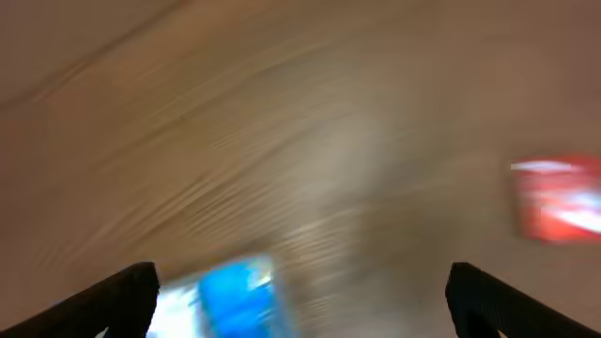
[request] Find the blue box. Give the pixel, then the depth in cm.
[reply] column 235, row 296, 35.5 cm
